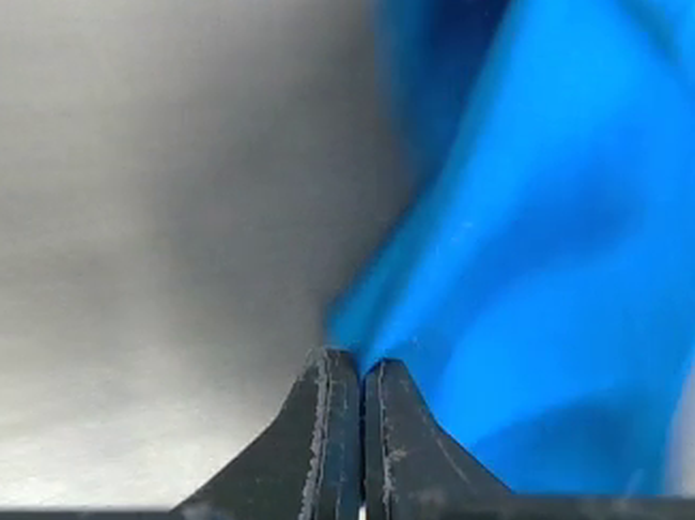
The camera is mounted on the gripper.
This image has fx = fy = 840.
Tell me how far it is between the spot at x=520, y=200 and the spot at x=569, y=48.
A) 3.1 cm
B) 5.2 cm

B) 5.2 cm

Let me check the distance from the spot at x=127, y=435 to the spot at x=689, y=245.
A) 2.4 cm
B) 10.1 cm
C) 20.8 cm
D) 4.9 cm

C) 20.8 cm

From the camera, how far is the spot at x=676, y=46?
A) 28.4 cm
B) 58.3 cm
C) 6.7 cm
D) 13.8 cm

A) 28.4 cm

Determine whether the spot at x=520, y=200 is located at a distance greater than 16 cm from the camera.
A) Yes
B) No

A) Yes

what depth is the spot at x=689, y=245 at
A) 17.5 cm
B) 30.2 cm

B) 30.2 cm

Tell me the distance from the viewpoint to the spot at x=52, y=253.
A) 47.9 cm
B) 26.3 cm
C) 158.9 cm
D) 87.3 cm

B) 26.3 cm

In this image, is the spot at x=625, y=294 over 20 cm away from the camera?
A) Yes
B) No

A) Yes

